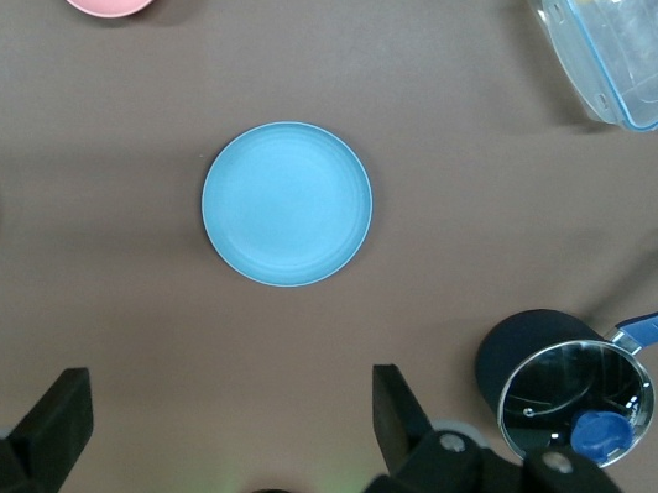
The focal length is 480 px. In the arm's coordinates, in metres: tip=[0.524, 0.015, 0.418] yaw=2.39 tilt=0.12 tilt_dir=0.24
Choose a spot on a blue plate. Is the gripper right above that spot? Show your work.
Blue plate: pixel (288, 193)
Where the gripper would land: (274, 174)
Gap right in the picture: about 0.016 m
Gap up in the picture: about -0.023 m
Picture right, in the arm's axes = (cos(yaw), sin(yaw)) = (cos(2.39), sin(2.39)) = (-0.731, 0.683)
Picture up, in the arm's axes = (-sin(yaw), cos(yaw)) = (-0.683, -0.731)
Move = gap right * picture right + gap up * picture up = 0.016 * (-0.731, 0.683) + (-0.023) * (-0.683, -0.731) = (0.004, 0.028) m
New position = tip + move = (0.524, 0.015) + (0.004, 0.028) = (0.528, 0.043) m
Length of the move = sqrt(0.004^2 + 0.028^2) = 0.028 m
Lined up (within 0.02 m)? 0.028 >= 0.02, so no
